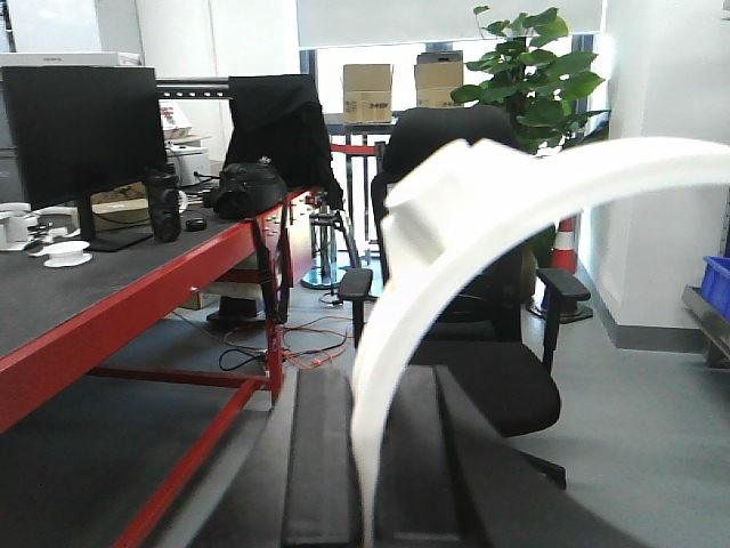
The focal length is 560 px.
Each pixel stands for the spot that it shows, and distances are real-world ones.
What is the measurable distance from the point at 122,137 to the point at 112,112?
0.072 metres

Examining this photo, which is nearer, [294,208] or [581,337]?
[294,208]

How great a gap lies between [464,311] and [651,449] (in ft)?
2.369

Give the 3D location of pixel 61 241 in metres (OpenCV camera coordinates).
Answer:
(-0.820, -0.043, 1.554)

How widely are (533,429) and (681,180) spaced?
4.458 ft

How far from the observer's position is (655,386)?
209.2cm

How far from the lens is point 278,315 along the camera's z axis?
73.77 inches

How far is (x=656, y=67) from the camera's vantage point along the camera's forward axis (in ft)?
6.635

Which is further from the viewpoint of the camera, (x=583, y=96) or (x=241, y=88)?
(x=583, y=96)

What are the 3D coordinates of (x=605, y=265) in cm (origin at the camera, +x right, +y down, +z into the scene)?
(107.5, 3.7, 254.5)

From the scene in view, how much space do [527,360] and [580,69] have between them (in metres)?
1.492

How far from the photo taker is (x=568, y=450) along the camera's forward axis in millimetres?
1781

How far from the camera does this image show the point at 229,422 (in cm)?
184.1

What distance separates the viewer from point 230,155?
2.164 metres

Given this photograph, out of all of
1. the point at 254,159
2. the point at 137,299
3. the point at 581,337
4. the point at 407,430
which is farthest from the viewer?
the point at 581,337

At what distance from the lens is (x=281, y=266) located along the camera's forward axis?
1923 mm

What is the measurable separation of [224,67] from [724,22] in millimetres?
2379

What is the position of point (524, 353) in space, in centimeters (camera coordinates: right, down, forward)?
(44.8, 26.9, 159.2)

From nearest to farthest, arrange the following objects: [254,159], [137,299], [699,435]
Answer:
[137,299] → [699,435] → [254,159]

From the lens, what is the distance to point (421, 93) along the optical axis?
8.943 feet

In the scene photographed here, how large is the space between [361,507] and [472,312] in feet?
5.490

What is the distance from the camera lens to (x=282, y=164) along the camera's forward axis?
2142 millimetres

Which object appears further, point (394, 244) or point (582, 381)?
point (582, 381)
